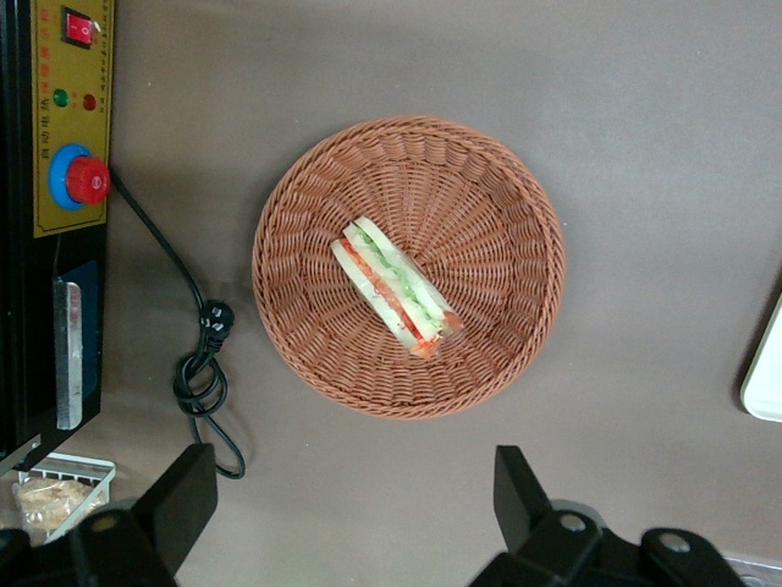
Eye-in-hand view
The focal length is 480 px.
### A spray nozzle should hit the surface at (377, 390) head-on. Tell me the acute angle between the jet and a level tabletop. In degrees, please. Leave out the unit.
32

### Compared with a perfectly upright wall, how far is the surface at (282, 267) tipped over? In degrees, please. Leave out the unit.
31

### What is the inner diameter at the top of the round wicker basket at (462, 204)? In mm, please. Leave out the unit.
273

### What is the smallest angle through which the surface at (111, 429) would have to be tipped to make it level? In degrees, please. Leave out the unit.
0

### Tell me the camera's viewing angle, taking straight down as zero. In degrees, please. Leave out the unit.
17

